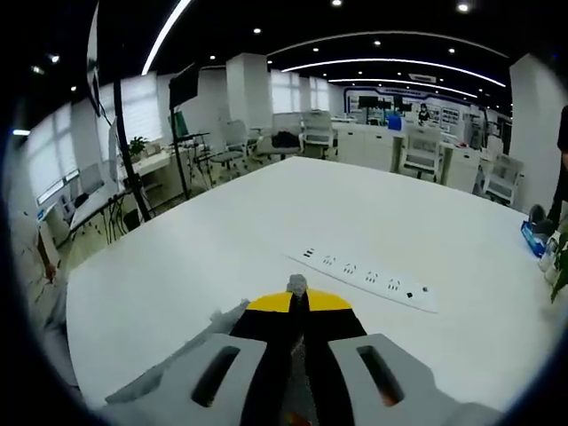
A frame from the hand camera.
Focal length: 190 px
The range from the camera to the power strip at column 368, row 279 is 284 mm.
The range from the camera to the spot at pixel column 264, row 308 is 92 mm.
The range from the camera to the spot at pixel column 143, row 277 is 286 mm.
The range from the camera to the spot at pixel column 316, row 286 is 284 mm.
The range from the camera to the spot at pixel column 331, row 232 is 406 mm.
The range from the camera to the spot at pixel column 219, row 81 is 3781 mm.
